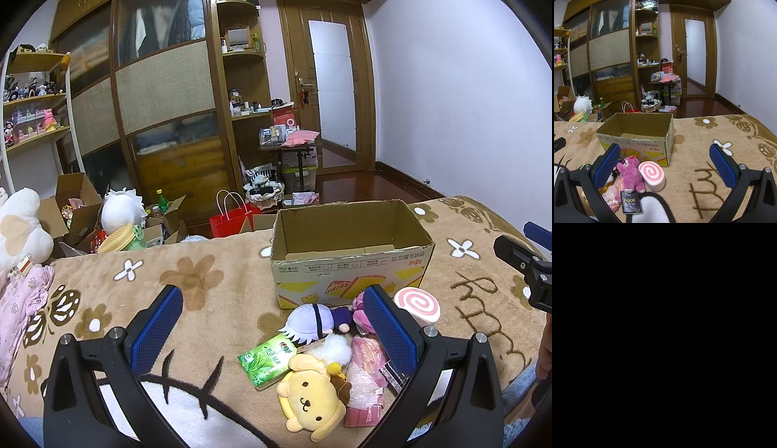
Prompt: What's the distance from my viewpoint to the open corrugated cardboard box at (348, 272) (cm)?
Response: about 27.5 cm

Prompt: Check whether the distance from the camera to the crinkly pink plastic bag at (365, 379) is below 10 cm.
Response: no

Prompt: Could you work out the distance between the crinkly pink plastic bag at (365, 379) and the glossy green tissue pack at (269, 358) (cm)?
Response: about 12.7 cm

Prompt: the depth at the round yellow dog plush at (313, 403) (cm)?
Response: about 16.7 cm

Prompt: Is distance camera to the plush brown blanket at (214, 275) smaller than 20 cm?
Response: no

Prompt: What is the true 3D distance from point (296, 283) to the plush brown blanket at (214, 275) (cm)?
Response: about 19.9 cm

